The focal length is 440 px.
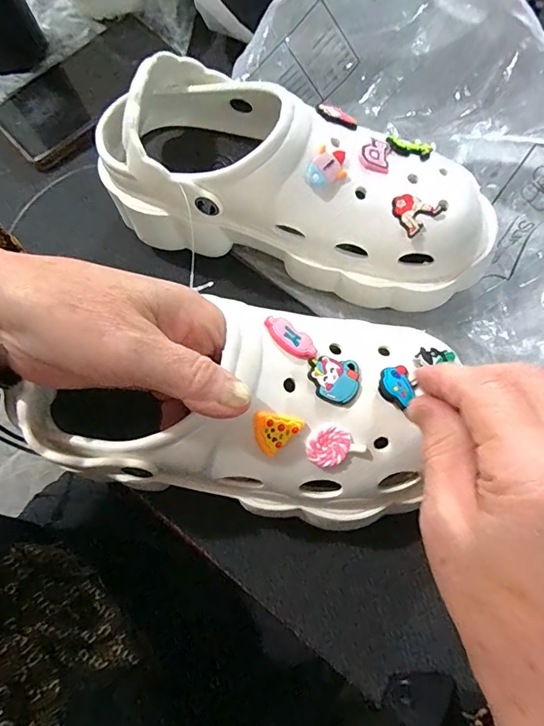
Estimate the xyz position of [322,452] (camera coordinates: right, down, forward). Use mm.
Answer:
(25, 44, 216)

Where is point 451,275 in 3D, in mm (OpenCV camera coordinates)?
(113, -55, 276)

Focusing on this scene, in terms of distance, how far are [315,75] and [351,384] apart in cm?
27.2

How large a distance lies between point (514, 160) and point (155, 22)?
342mm

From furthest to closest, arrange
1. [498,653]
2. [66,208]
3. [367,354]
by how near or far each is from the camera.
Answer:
[66,208], [367,354], [498,653]

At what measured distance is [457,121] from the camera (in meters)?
0.374

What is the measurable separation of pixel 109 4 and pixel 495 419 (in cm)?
48.5

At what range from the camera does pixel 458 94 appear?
1.195 feet

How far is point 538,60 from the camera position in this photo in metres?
0.358

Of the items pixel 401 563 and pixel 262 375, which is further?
pixel 401 563

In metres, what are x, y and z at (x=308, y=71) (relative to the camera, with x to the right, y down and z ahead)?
(0.029, -0.232, 0.348)

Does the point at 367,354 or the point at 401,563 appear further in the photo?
the point at 401,563

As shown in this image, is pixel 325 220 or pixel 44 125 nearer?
pixel 325 220

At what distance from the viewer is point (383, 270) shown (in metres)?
0.277

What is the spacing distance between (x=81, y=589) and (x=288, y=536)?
0.508 ft

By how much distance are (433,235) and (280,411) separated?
14.2 cm

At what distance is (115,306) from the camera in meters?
0.172

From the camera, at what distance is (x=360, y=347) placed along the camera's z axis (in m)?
0.233

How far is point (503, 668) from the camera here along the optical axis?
14.0 centimetres

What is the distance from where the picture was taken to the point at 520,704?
0.139 m

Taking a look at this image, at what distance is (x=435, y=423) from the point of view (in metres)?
0.184

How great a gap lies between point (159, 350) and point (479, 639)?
0.152 m

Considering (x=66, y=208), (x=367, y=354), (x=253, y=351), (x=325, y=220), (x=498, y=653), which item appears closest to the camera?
(x=498, y=653)
